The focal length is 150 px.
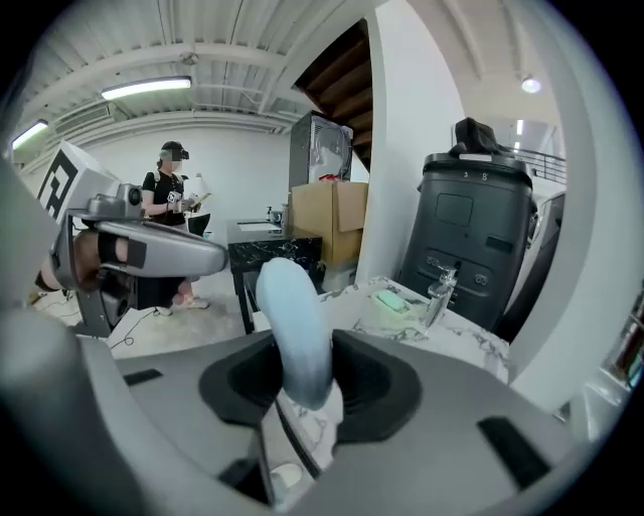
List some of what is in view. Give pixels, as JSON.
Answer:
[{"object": "white marble sink counter", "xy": [473, 338]}]

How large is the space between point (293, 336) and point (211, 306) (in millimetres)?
1786

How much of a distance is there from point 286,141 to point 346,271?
306.3 centimetres

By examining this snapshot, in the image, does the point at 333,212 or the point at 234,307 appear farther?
the point at 234,307

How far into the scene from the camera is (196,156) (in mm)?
2013

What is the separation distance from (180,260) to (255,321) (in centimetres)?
24.2

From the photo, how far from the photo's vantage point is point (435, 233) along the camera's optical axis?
1.895 feet

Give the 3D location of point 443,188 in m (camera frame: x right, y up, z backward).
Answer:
(0.560, 0.299, -0.513)

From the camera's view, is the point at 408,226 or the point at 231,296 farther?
the point at 231,296

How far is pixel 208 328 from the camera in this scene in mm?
1137

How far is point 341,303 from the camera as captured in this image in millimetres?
406

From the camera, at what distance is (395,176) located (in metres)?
0.72

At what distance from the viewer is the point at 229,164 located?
236.5 centimetres

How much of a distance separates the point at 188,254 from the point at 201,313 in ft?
5.53

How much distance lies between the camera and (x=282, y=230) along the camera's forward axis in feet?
3.24

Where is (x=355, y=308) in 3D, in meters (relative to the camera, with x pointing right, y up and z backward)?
(0.129, -0.161, -0.455)

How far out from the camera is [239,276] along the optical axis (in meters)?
0.70

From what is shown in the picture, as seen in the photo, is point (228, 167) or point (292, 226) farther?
point (228, 167)
